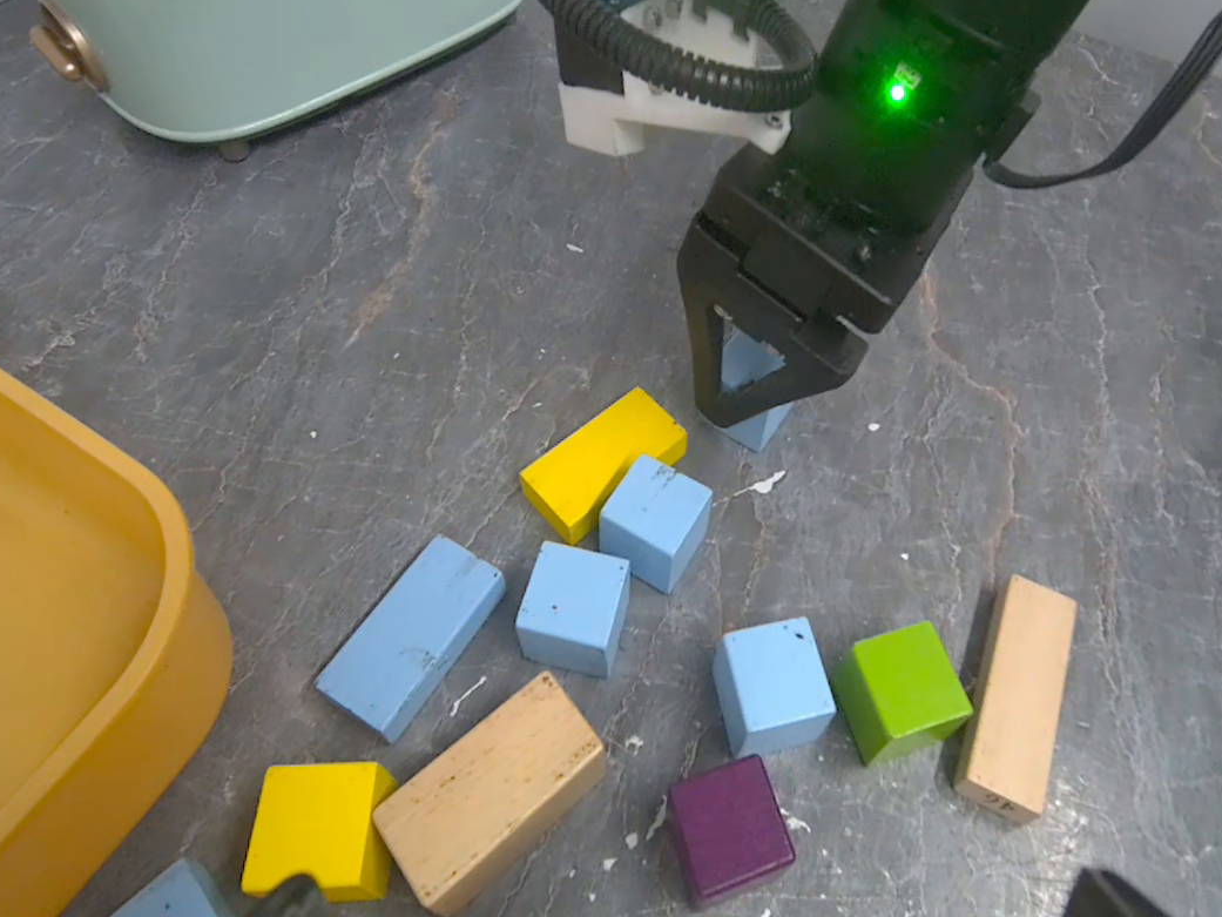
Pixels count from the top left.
The position of the purple cube at column 731, row 836, relative to the light-blue cube at column 770, row 680 in the camera's left/right, up/down and forward/back directions, is 0.5 in to the left, 1.3 in down and 1.0 in back.
Considering only the image's vertical axis, the way the purple cube at column 731, row 836 lies from the blue block at column 379, row 680 is down.
If the purple cube at column 731, row 836 were picked up and set down at the blue block at column 379, row 680, it would have traveled across the image to the left.
